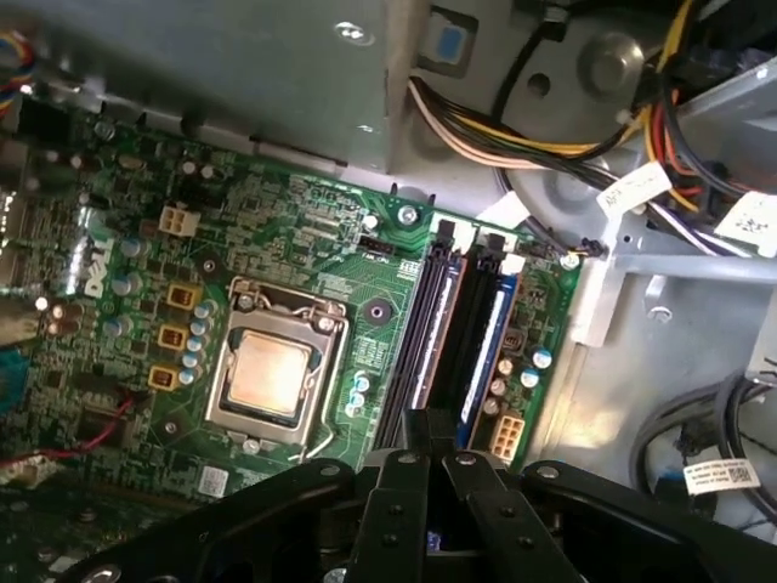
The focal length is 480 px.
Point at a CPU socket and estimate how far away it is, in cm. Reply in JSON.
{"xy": [287, 334], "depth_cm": 20.4}
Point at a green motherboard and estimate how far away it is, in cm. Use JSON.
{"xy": [227, 296], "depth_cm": 20.6}
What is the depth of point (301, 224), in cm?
20.5
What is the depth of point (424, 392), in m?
0.203
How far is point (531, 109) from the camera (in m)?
0.209
